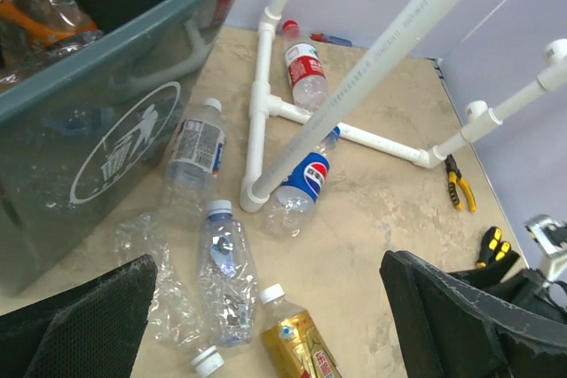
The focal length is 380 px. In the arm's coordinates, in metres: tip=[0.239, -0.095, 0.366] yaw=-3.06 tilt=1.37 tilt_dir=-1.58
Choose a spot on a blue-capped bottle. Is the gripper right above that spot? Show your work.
Blue-capped bottle: at (289, 208)
Going straight down, the gripper lands at: (158, 354)
Gap right in the picture ≈ 0.138 m
Gap up in the picture ≈ 0.189 m
Picture right, in the arm's axes = (cos(yaw), sin(yaw)) = (cos(-3.06), sin(-3.06)) = (-0.997, -0.082)
Picture up, in the arm's axes = (-sin(yaw), cos(yaw)) = (0.082, -0.997)
Move = gap right · picture right + gap up · picture up = 0.138 · (-0.997, -0.082) + 0.189 · (0.082, -0.997) = (-0.122, -0.200) m
Goal = tip + move = (0.239, -0.095) + (-0.122, -0.200) = (0.117, -0.295) m
Length of the move = √((-0.122)² + (-0.200)²) = 0.234 m
Lined up (within 0.02 m)? 0.234 ≥ 0.02, so no
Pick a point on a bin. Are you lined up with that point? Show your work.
Bin: at (31, 164)
Going straight down, the gripper lands at: (158, 354)
Gap right in the picture ≈ -0.107 m
Gap up in the picture ≈ 0.056 m
Picture right, in the arm's axes = (cos(yaw), sin(yaw)) = (cos(-3.06), sin(-3.06)) = (-0.997, -0.082)
Picture up, in the arm's axes = (-sin(yaw), cos(yaw)) = (0.082, -0.997)
Move = gap right · picture right + gap up · picture up = -0.107 · (-0.997, -0.082) + 0.056 · (0.082, -0.997) = (0.111, -0.047) m
Goal = tip + move = (0.239, -0.095) + (0.111, -0.047) = (0.350, -0.142) m
Length of the move = √(0.111² + (-0.047)²) = 0.121 m
Lined up (within 0.02 m)? 0.121 ≥ 0.02, so no
